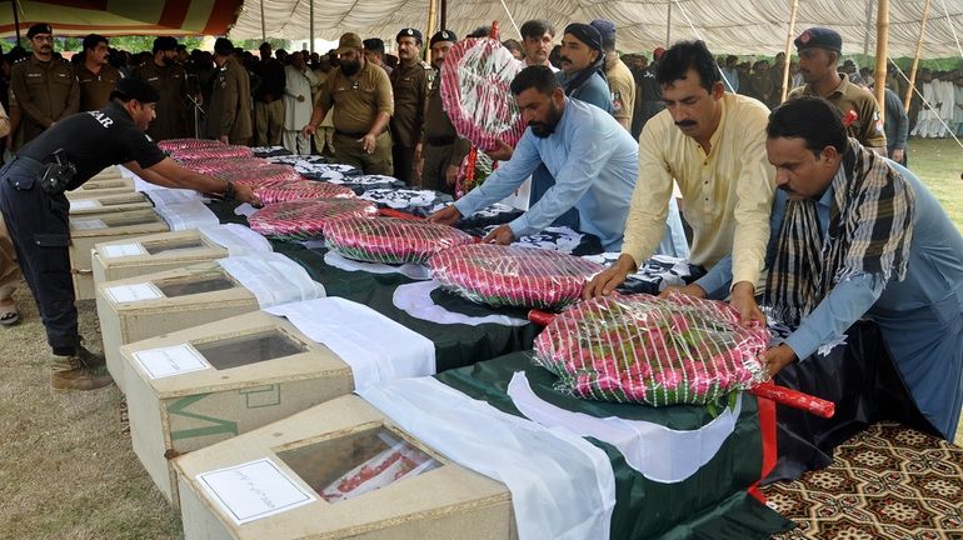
[INFO] the cellophane wrapping on wreath seen at (653,350) z distance from camera: 2.29 metres
[INFO] the cellophane wrapping on wreath seen at (653,350) major axis length: 0.48 metres
[INFO] camera-nearest of the man in blue shirt seen at (567,159) and the man with mustache seen at (702,176): the man with mustache
[INFO] depth to the checked scarf seen at (847,236): 2.62 metres
